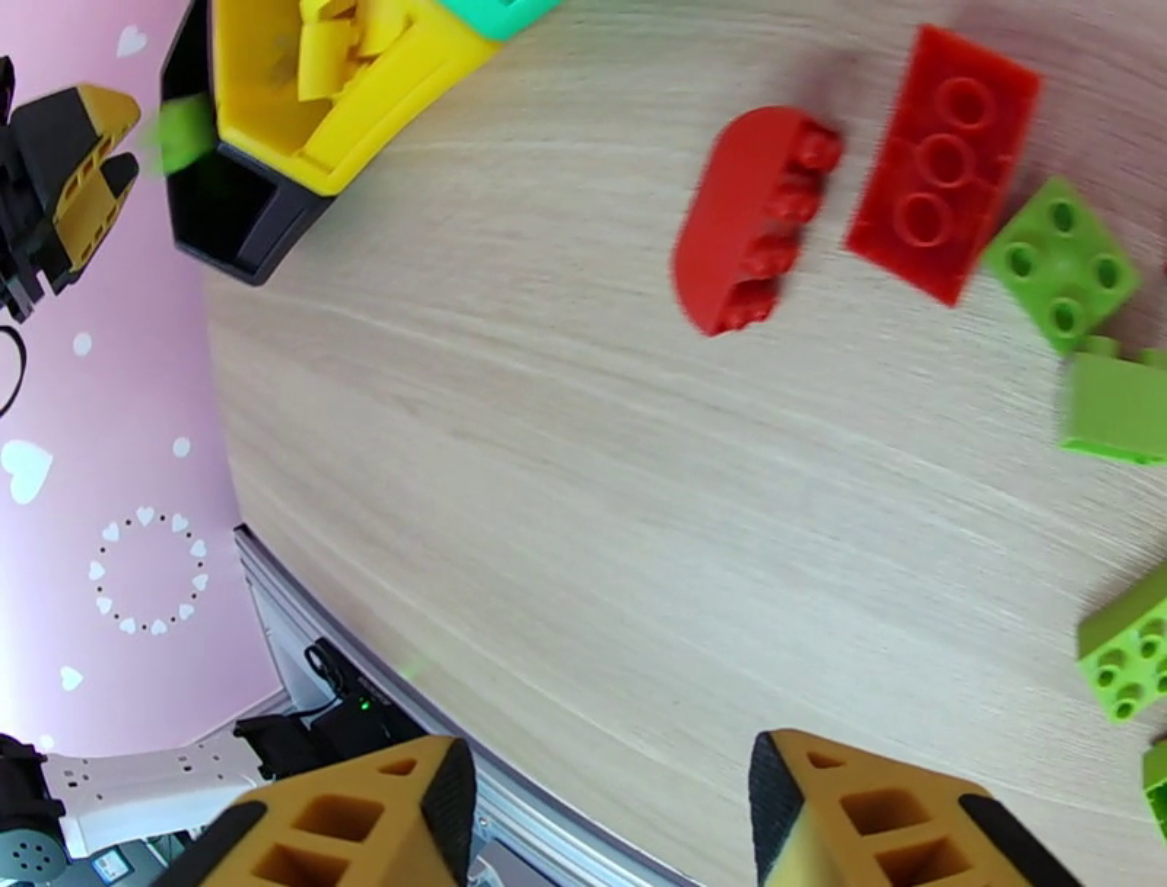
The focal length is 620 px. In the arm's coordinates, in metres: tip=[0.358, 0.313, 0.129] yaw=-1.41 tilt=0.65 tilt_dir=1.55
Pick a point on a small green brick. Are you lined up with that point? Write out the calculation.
Small green brick: at (1116, 399)
Where the gripper would land if lowered straight down: (843, 505)
Gap right in the picture ≈ 0.072 m
Gap up in the picture ≈ 0.055 m
Picture right, in the arm's axes = (cos(yaw), sin(yaw)) = (cos(-1.41), sin(-1.41)) = (0.160, -0.987)
Picture up, in the arm's axes = (-sin(yaw), cos(yaw)) = (0.987, 0.160)
Move = gap right × picture right + gap up × picture up = 0.072 × (0.160, -0.987) + 0.055 × (0.987, 0.160) = (0.066, -0.062) m
Goal = tip + move = (0.358, 0.313) + (0.066, -0.062) = (0.424, 0.251) m
Distance to move = √(0.066² + (-0.062)²) = 0.091 m
Lined up (within 0.02 m)? 0.091 ≥ 0.02, so no
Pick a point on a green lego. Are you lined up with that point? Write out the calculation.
Green lego: at (1055, 257)
Where the gripper would land if lowered straight down: (843, 505)
Gap right in the picture ≈ 0.053 m
Gap up in the picture ≈ 0.083 m
Picture right, in the arm's axes = (cos(yaw), sin(yaw)) = (cos(-1.41), sin(-1.41)) = (0.160, -0.987)
Picture up, in the arm's axes = (-sin(yaw), cos(yaw)) = (0.987, 0.160)
Move = gap right × picture right + gap up × picture up = 0.053 × (0.160, -0.987) + 0.083 × (0.987, 0.160) = (0.090, -0.039) m
Goal = tip + move = (0.358, 0.313) + (0.090, -0.039) = (0.448, 0.274) m
Distance to move = √(0.090² + (-0.039)²) = 0.098 m
Lined up (within 0.02 m)? 0.098 ≥ 0.02, so no
